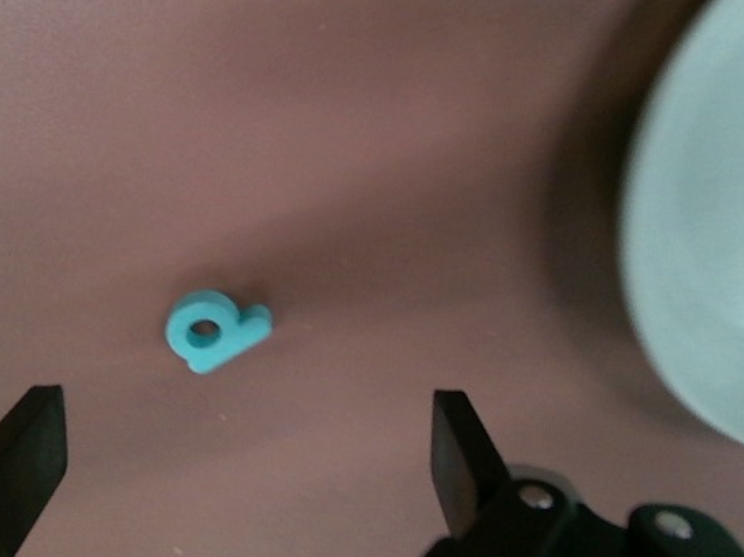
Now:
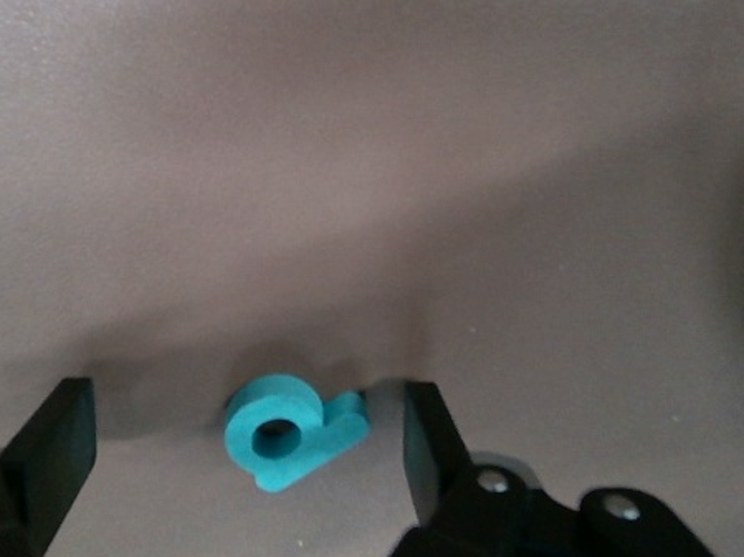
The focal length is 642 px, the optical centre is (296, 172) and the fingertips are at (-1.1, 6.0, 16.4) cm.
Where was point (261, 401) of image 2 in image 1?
[193, 307]
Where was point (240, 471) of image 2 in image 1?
[176, 357]
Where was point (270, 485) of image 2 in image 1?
[198, 368]
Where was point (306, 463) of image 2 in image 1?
[225, 352]
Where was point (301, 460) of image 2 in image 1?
[221, 350]
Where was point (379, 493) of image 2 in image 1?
[280, 379]
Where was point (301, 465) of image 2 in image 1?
[221, 353]
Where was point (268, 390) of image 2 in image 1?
[198, 300]
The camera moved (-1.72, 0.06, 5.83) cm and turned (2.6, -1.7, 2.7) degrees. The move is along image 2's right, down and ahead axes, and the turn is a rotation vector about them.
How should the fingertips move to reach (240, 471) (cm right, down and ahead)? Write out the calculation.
In image 1: (176, 357)
Lens distortion: small
With the camera's turn undone = (176, 357) rotated by (-2.6, 1.7, -2.7) degrees = (204, 393)
Disparity in y = 393 - 471 = -78 px
Pixels from centre = 393 - 172 = 221 px
Depth = (focal length * move down - pixels from centre * move ahead) / disparity = (642 * 0.06 - 221 * 5.83) / (-78) = (38.52 - 1288.43) / (-78) = -1249.91 / (-78) = 16.0 cm
Right of the camera = (x - centre x) * depth / focal length = (240 - 296) * 16.0 / 642 = -1.4 cm
Down from the camera = (y - centre y) * depth / focal length = (471 - 172) * 16.0 / 642 = 7.5 cm
From the fingertips = (right, down, depth) - fingertips = (-1.4, 7.5, 16.0) - (-1.1, 6.0, 16.4) = (-0.3, 1.5, -0.4) cm
Between the fingers? maybe
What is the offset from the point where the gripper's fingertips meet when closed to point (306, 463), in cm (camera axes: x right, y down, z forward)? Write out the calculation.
In image 1: (225, 352)
Lens distortion: small
With the camera's turn undone = (225, 352) rotated by (-2.6, 1.7, -2.7) degrees = (253, 386)
Disparity in y = 386 - 463 = -77 px
Pixels from centre = 386 - 172 = 214 px
Depth = (focal length * move down - pixels from centre * move ahead) / disparity = (642 * 0.06 - 214 * 5.83) / (-77) = (38.52 - 1247.62) / (-77) = -1209.1 / (-77) = 15.7 cm
Right of the camera = (x - centre x) * depth / focal length = (306 - 296) * 15.7 / 642 = 0.2 cm
Down from the camera = (y - centre y) * depth / focal length = (463 - 172) * 15.7 / 642 = 7.1 cm
From the fingertips = (right, down, depth) - fingertips = (0.2, 7.1, 15.7) - (-1.1, 6.0, 16.4) = (1.3, 1.1, -0.7) cm
Between the fingers? maybe
